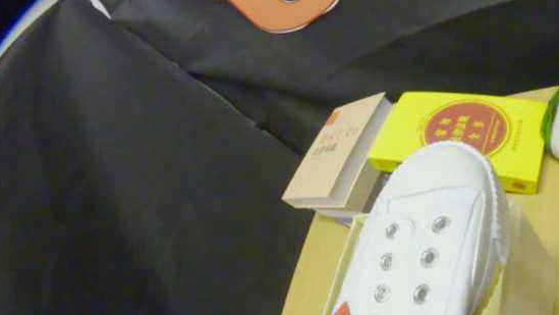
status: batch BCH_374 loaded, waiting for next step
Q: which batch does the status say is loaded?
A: the loaded batch is BCH_374.
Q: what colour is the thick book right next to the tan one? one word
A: yellow
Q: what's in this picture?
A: a white canvas shoe with metal eyelets sits by a bright yellow book and a tan one, with a big black covering behind them and part of an orange object at the top.
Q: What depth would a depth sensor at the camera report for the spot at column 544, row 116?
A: 13.2 inches
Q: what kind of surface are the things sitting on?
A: a light wood-coloured tabletop
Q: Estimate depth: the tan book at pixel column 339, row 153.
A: 21.6 inches
